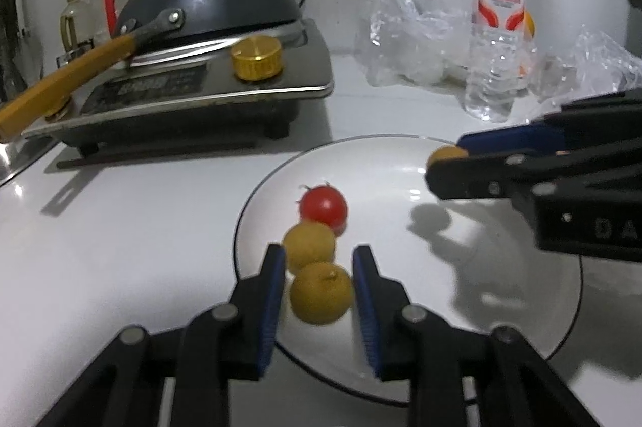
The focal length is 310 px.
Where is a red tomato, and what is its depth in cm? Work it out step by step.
Location: (322, 203)
Edges: (303, 196), (347, 215)
Span in pixels = √((347 - 303)² + (215 - 196)²) = 48 px
True span ≈ 2.5 cm
Depth = focal length × true span / span in pixels = 310 × 2.5 / 48 = 16.1 cm
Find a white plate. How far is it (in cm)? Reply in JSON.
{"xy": [468, 260], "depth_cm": 15.0}
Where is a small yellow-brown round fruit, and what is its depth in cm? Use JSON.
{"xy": [322, 292], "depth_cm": 11.0}
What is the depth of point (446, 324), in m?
0.071
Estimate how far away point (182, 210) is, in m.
0.204
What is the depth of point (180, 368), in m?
0.055
